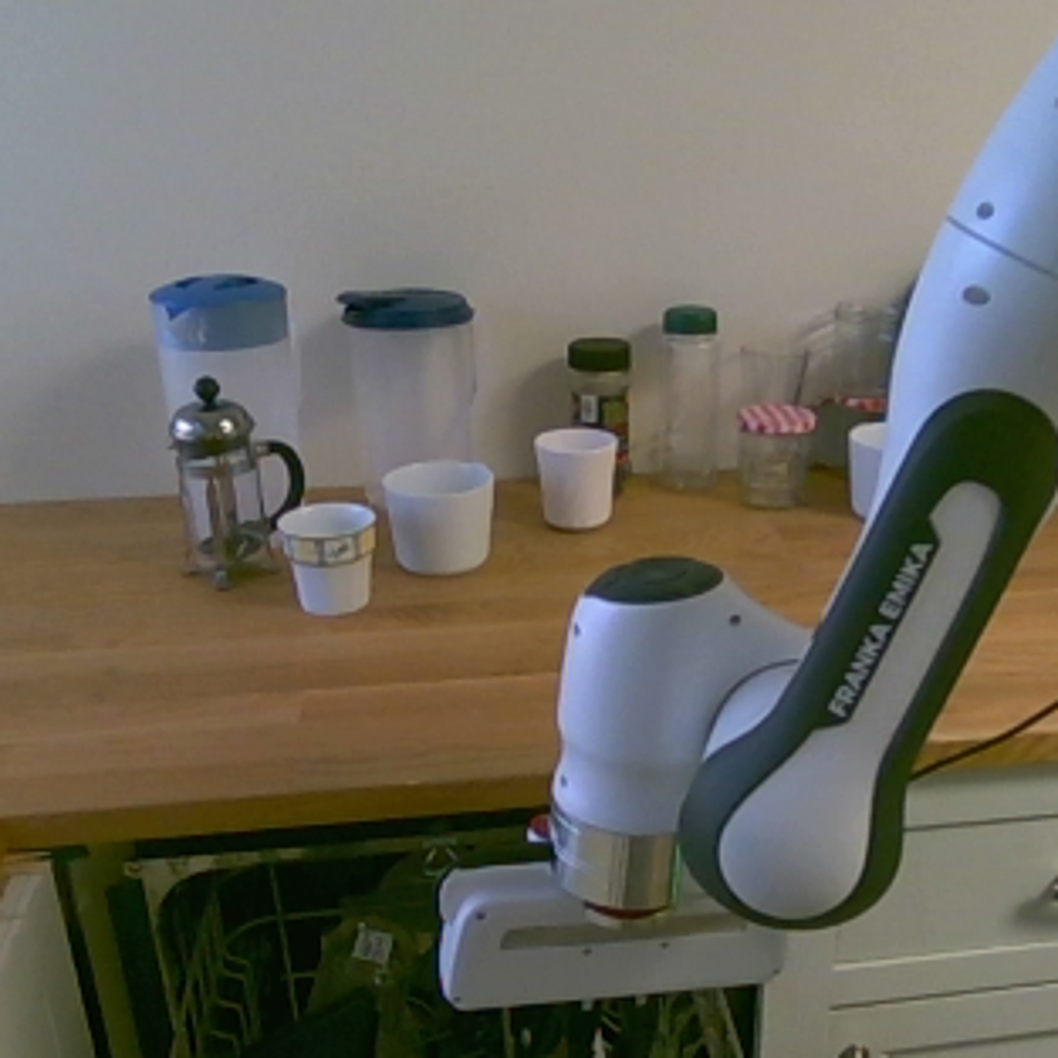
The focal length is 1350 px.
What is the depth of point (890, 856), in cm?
59.7
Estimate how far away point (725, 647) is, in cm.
67.6
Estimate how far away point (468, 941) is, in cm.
73.2
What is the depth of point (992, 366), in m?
0.559
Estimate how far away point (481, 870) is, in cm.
73.4
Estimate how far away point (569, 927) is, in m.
0.747
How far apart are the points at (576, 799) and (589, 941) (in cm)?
9.5
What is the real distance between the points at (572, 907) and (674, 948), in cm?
6.9
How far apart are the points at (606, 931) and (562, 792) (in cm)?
9.2
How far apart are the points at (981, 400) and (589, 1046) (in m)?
0.441
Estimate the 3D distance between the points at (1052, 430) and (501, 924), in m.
0.383
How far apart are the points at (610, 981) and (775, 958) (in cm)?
9.8
